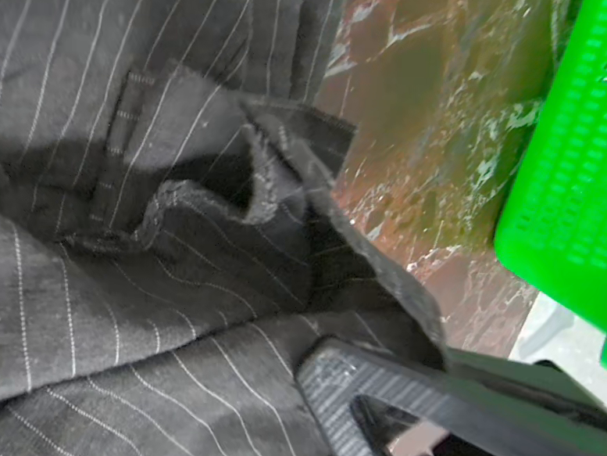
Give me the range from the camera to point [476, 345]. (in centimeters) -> About 54.1 cm.
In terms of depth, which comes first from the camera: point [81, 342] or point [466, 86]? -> The nearer one is point [81, 342].
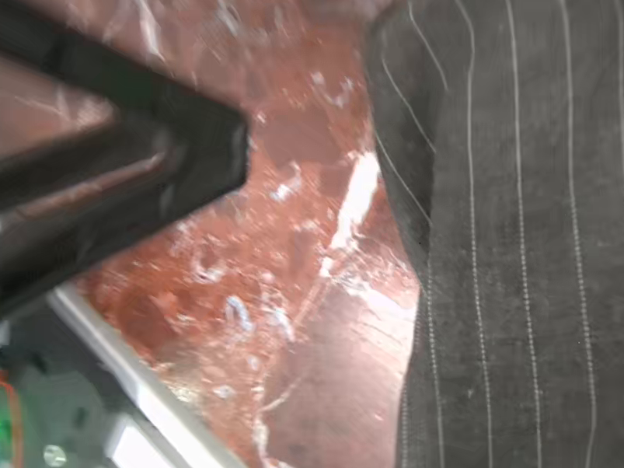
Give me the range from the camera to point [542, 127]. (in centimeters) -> About 11.1 cm.
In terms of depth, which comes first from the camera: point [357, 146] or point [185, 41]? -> The nearer one is point [357, 146].
